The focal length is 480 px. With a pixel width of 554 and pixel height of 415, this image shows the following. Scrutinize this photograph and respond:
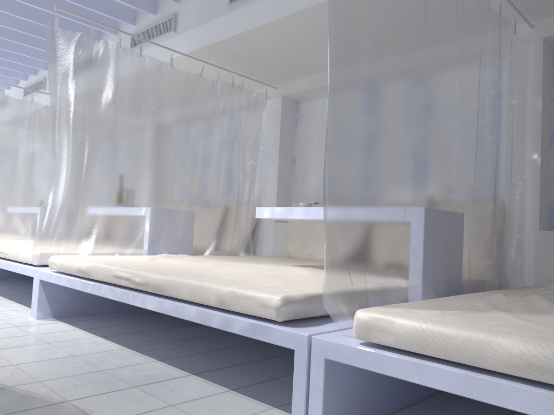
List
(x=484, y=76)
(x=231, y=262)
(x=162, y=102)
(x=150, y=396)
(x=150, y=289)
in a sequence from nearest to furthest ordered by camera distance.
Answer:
(x=150, y=396) → (x=150, y=289) → (x=484, y=76) → (x=231, y=262) → (x=162, y=102)

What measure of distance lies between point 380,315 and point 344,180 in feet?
1.59

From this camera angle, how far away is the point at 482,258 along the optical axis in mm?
2421

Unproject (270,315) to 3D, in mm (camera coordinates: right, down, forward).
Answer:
(-22, 358, 1585)

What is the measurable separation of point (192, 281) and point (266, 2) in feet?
7.02

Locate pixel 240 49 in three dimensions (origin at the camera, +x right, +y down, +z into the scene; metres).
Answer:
(-0.28, -1.22, 3.70)

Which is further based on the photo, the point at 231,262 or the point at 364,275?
the point at 231,262

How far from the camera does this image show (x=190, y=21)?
12.6 ft

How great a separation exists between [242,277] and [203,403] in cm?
57

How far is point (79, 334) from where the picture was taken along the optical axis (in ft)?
8.49

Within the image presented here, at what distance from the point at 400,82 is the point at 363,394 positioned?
1139 mm

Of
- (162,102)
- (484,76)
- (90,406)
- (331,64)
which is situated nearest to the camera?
(331,64)

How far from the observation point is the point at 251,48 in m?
3.66

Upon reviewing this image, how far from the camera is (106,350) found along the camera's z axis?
2285 mm

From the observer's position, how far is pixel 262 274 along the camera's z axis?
218cm

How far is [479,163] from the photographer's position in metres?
2.41

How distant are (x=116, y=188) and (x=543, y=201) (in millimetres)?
2788

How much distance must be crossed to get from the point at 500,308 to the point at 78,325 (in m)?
2.34

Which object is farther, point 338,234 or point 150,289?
point 150,289

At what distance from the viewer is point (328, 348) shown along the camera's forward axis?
1.39 metres

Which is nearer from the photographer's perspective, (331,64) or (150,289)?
(331,64)

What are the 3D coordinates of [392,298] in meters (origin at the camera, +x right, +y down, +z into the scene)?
(0.45, 0.35, 1.85)

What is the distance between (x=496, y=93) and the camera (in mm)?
2564
